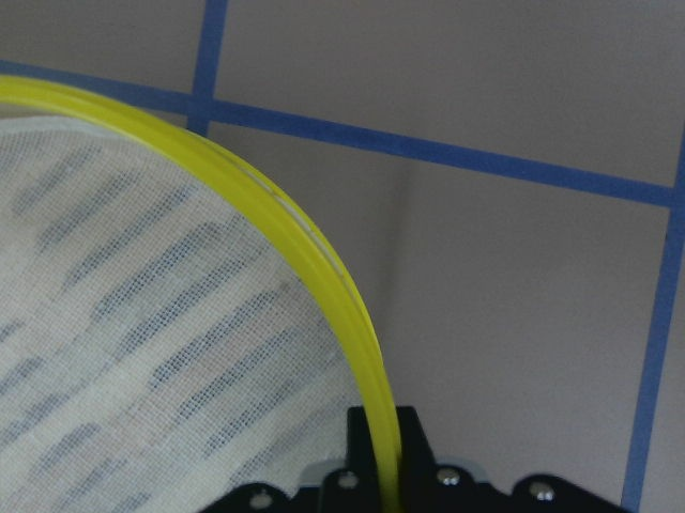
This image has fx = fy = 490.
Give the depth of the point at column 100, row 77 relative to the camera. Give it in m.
0.22 metres
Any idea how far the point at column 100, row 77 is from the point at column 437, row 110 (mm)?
155 millimetres
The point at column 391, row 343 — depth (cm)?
23 centimetres
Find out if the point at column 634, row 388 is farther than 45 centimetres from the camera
nope
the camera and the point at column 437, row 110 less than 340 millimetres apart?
yep
